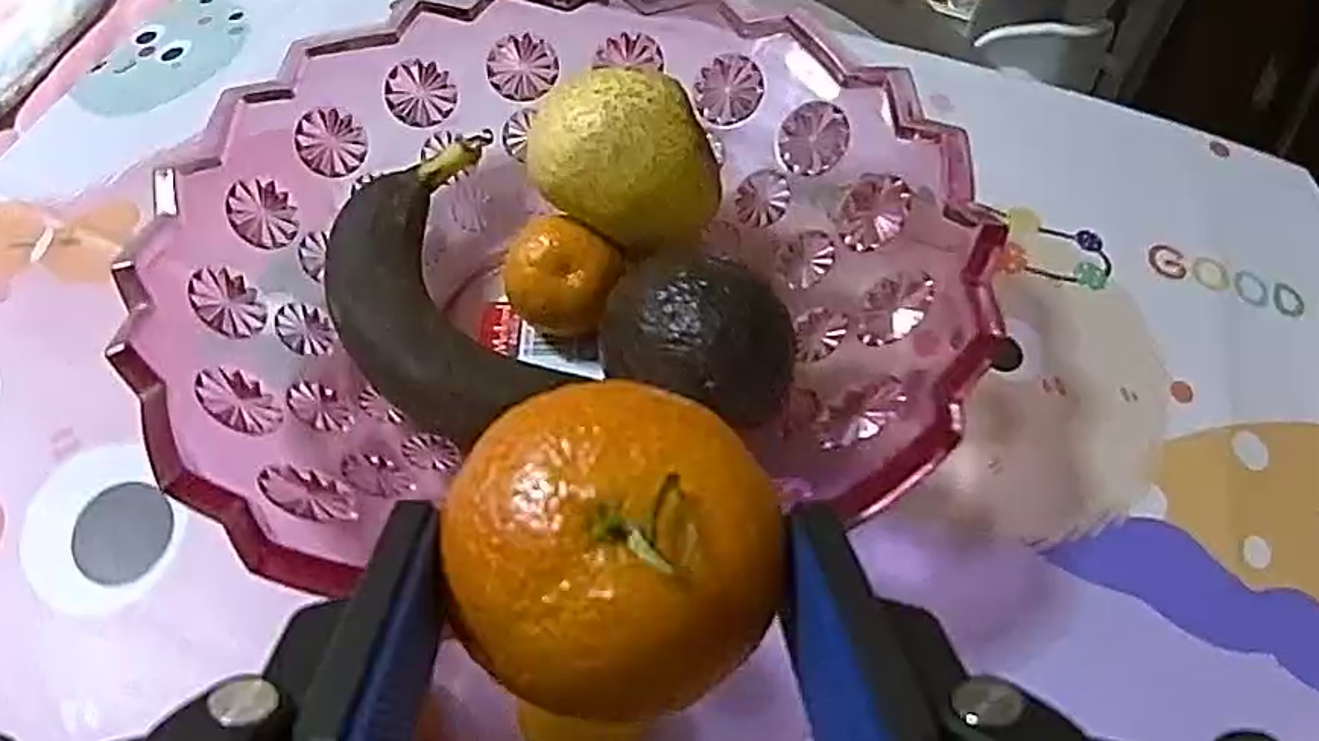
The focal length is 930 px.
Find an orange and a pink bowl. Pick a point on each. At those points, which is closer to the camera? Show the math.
Orange: at (611, 535), depth ~ 10.1 cm
Pink bowl: at (848, 199), depth ~ 32.1 cm
Compare the depths: 10.1 < 32.1
Closer to the camera: orange
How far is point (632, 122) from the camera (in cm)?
29.3
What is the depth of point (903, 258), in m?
0.289
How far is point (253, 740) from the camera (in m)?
0.071
